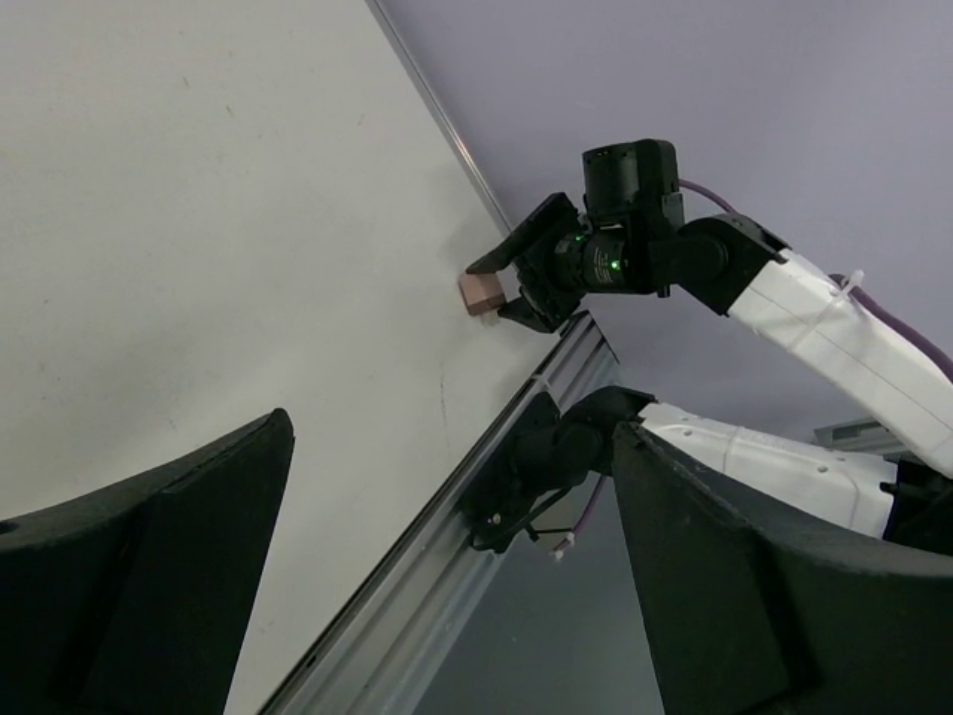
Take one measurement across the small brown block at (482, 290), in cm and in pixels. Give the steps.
True size ≈ 4.2 cm
Endpoints: (464, 297), (501, 285)
Apparent size = sqrt((501 - 464)^2 + (297 - 285)^2) = 39 px
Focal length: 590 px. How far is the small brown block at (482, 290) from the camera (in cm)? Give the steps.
Depth = focal length * true size / apparent size = 590 * 4.2 / 39 = 63.5 cm
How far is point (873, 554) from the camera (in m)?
0.067
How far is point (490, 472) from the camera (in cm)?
57.1
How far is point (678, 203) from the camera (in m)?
0.465
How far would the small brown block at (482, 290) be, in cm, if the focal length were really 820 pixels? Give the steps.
Depth = focal length * true size / apparent size = 820 * 4.2 / 39 = 88.3 cm
